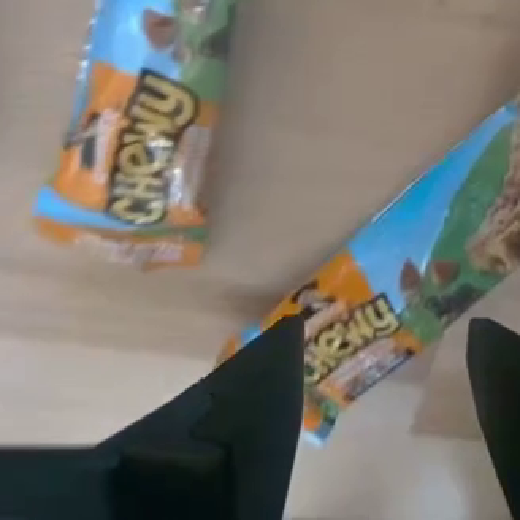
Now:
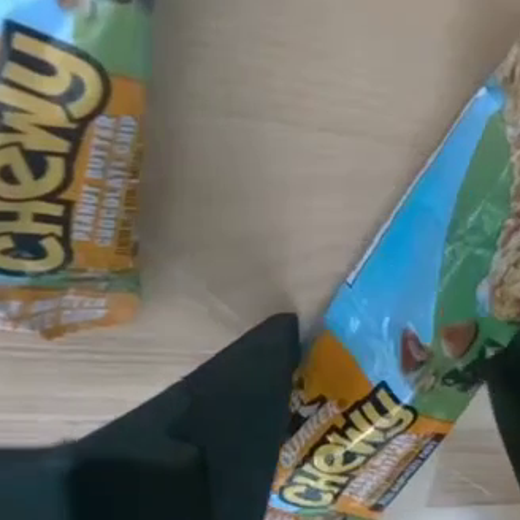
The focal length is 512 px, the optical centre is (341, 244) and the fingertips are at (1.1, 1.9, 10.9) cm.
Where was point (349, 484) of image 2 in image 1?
[336, 368]
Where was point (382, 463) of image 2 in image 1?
[365, 358]
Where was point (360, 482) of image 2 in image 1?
[345, 369]
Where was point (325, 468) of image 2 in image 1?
[325, 350]
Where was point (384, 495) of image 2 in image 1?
[357, 387]
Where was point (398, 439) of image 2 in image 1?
[382, 341]
